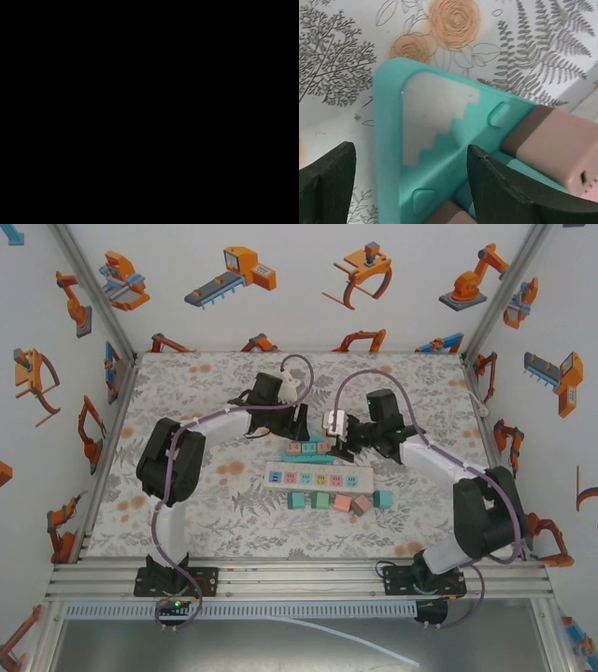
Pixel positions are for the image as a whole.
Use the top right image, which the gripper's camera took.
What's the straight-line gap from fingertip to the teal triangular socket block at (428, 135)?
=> Approx. 1.3 centimetres
